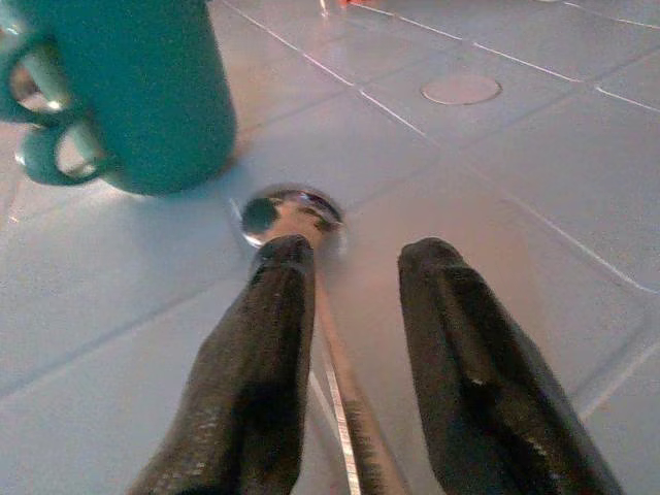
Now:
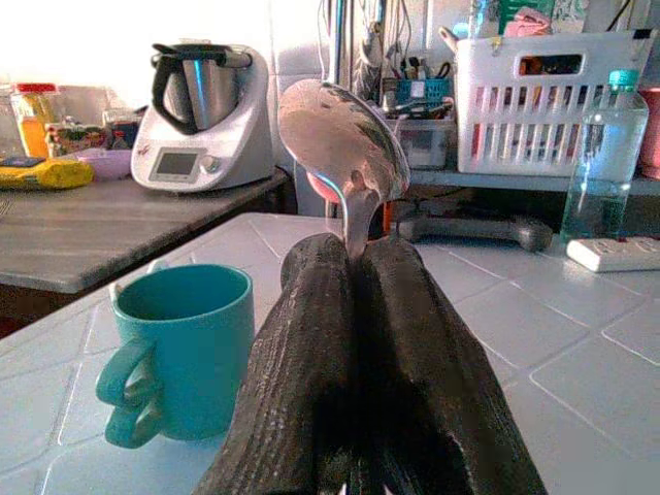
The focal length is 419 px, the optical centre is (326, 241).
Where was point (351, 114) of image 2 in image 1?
moved
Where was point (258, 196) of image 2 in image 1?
out of view
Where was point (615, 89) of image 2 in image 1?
out of view
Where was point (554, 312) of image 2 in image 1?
[648, 31]
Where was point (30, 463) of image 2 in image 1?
out of view
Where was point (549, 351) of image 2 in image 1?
[645, 69]
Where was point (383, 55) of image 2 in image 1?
out of view
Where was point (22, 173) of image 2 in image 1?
out of view
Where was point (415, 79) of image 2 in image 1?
out of view
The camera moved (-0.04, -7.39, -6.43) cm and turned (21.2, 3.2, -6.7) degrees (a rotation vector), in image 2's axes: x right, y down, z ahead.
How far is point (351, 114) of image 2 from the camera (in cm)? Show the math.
Match in image 1: it moved, so can't triangulate
Estimated depth ≈ 12.6 cm
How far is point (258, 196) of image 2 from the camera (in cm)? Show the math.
Match in image 1: out of view, so can't triangulate
Estimated depth ≈ 94.4 cm
